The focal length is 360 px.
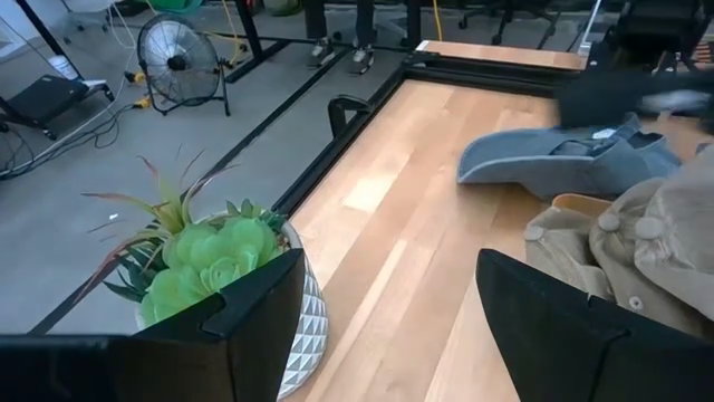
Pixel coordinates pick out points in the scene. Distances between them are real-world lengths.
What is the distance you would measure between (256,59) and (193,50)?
687 mm

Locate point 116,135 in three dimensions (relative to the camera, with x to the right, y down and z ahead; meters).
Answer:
(-1.612, -0.455, 2.365)

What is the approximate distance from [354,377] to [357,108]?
1.416 feet

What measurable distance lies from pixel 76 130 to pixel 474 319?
3.06m

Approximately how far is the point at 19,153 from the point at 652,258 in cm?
322.0

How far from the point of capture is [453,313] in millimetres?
360

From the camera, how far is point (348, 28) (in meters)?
2.97

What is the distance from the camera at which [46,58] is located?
271.1 cm

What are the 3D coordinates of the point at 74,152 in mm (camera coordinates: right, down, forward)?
(-1835, -334, 2289)

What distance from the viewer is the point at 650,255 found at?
24.7 cm

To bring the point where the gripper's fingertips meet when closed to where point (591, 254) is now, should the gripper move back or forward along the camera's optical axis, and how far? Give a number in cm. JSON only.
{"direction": "forward", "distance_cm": 17.7}

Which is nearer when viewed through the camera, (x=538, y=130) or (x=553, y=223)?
(x=553, y=223)

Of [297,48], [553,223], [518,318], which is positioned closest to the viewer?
[518,318]

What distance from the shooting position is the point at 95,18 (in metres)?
3.74

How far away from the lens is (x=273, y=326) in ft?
0.26

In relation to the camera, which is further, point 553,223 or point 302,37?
point 302,37

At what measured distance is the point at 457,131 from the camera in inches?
22.58

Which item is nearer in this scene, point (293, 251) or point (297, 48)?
point (293, 251)

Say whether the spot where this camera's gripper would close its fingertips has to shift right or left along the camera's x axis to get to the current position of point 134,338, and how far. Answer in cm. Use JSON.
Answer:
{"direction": "left", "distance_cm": 3.3}

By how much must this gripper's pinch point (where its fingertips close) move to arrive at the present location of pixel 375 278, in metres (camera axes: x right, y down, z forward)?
(0.007, 0.063, 0.290)

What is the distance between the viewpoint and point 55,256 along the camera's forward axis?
5.445 ft

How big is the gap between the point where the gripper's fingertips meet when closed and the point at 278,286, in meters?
0.04

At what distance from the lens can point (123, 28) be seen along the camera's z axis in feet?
12.30

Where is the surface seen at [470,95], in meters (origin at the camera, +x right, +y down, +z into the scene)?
(0.196, -0.195, 0.643)

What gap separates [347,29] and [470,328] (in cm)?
303.5

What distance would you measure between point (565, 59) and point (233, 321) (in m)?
0.79

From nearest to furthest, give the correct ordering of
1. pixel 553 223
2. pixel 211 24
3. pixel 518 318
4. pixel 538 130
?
pixel 518 318 → pixel 553 223 → pixel 538 130 → pixel 211 24
